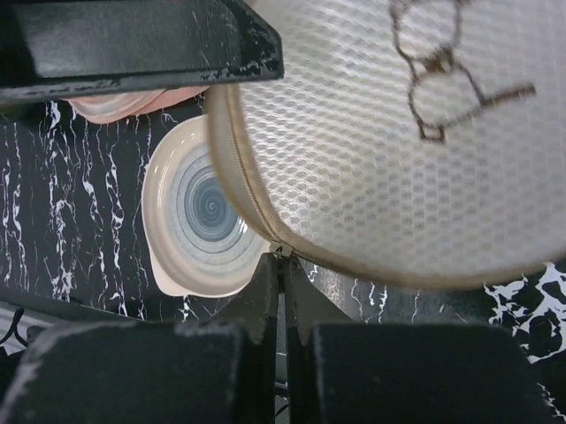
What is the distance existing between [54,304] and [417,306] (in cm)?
55.9

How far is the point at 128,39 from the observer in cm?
9.0

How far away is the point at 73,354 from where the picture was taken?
31 mm

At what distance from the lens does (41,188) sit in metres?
0.556

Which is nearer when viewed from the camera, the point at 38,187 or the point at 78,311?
the point at 78,311

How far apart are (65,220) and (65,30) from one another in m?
0.523

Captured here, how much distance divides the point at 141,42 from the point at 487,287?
26.7 centimetres

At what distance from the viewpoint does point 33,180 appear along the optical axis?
0.565 meters

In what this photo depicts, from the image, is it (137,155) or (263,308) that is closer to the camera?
(263,308)

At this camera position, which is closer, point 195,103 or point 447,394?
point 447,394

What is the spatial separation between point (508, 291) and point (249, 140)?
8.75 inches

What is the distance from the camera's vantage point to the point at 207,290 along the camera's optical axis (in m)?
0.360

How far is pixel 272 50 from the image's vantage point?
0.316 feet

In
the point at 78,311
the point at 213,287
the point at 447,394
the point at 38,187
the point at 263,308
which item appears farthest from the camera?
the point at 38,187

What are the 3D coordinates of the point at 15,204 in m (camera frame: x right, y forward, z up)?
(-0.475, 0.600, 0.020)

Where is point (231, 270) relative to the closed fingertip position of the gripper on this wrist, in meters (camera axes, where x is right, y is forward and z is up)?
(-0.055, 0.207, -0.037)

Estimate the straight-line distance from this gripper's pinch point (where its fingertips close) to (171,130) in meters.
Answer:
0.312

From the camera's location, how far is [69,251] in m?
0.523

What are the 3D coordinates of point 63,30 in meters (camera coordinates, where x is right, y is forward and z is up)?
(-0.057, 0.088, 0.048)

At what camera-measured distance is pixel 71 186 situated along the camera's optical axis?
1.680ft

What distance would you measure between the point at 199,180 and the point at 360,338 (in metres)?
0.354

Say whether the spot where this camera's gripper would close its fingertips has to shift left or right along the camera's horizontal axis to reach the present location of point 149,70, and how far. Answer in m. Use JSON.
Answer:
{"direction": "left", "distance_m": 0.035}

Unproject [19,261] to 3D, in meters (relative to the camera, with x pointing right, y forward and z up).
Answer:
(-0.469, 0.602, -0.081)

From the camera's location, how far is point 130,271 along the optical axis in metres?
0.452

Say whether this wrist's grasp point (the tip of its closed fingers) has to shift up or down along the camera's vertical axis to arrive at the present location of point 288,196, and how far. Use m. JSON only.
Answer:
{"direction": "up", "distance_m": 0.027}

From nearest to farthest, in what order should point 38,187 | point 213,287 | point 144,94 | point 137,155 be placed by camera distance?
point 213,287, point 144,94, point 137,155, point 38,187

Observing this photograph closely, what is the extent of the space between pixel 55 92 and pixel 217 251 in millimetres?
286
